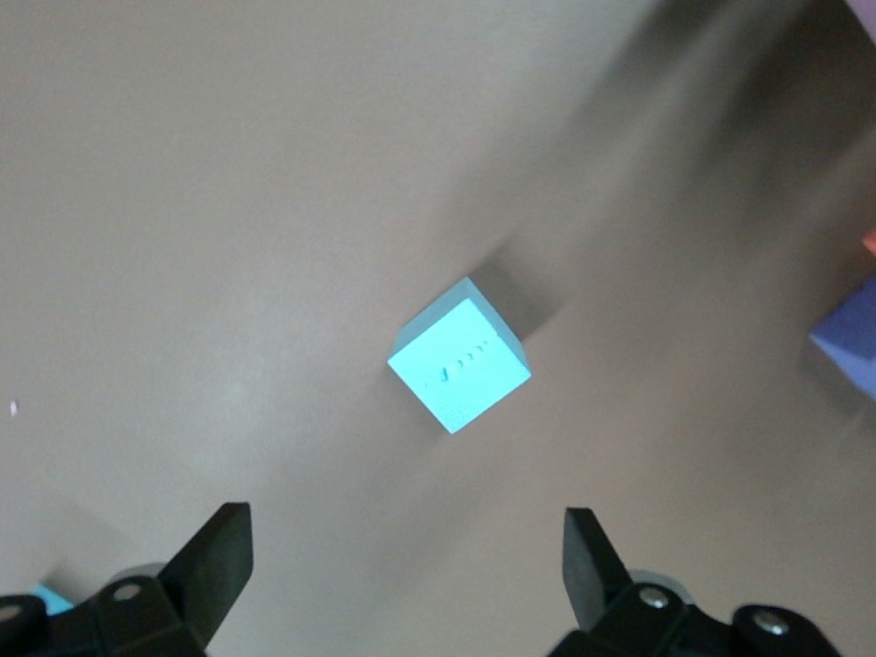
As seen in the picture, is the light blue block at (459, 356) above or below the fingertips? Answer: Above.
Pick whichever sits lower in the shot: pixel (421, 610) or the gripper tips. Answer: Pixel (421, 610).
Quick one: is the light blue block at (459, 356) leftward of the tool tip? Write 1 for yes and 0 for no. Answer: 0
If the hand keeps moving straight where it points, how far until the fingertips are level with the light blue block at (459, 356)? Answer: Approximately 5 in.
